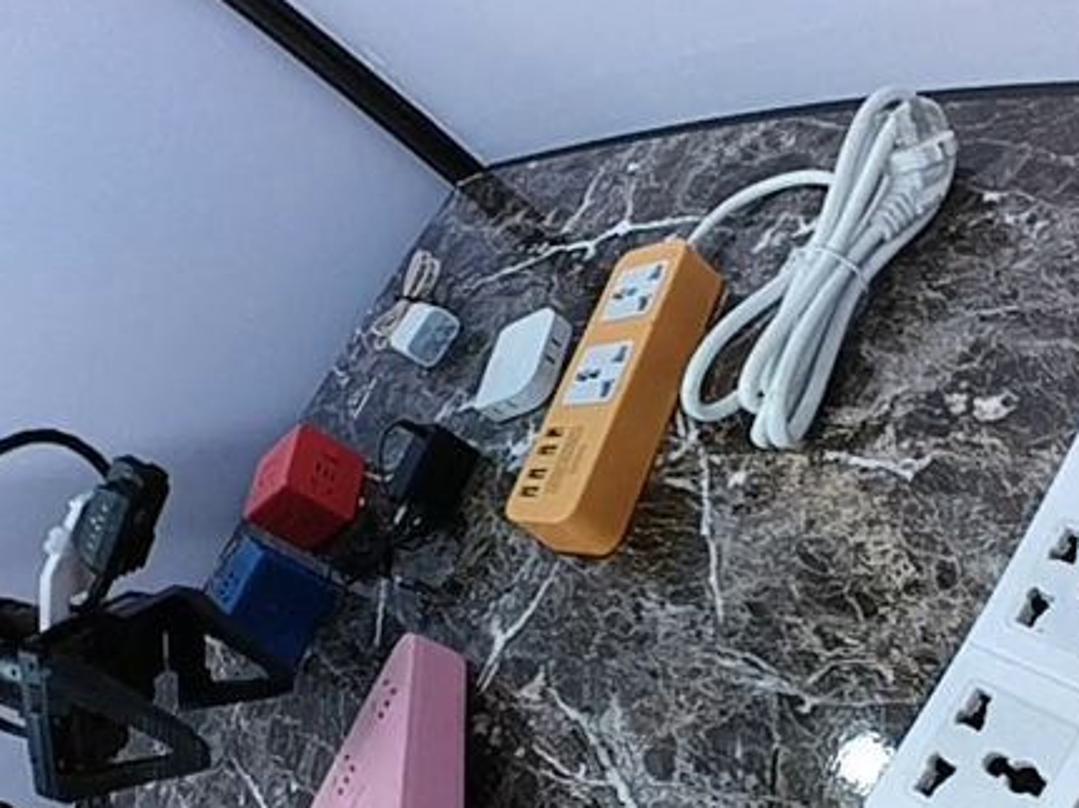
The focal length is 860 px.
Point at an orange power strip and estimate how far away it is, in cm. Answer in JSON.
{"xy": [588, 470], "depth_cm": 36.5}
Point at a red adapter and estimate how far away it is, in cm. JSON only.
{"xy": [309, 478], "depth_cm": 56.2}
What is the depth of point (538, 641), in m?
0.386
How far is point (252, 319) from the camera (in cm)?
76.4
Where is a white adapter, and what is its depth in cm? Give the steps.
Pixel: (530, 347)
Edges: (505, 419), (547, 306)
Span in the image = √((547 - 505)² + (419 - 306)²) = 121 px
Real span ≈ 7.2 cm
Depth = focal length × real span / span in the image = 860 × 7.2 / 121 = 51.2 cm
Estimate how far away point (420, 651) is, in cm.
38.4
